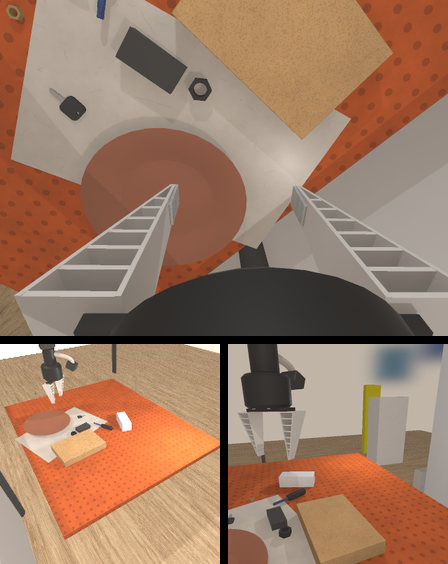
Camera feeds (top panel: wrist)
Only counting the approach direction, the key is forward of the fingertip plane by 19.4 cm.
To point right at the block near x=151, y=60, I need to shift 9.0 cm to the left and 7.3 cm up.
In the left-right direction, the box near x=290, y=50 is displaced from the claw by 7.0 cm to the right.
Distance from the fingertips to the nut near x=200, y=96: 19.6 cm.
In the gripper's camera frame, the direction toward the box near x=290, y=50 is up.
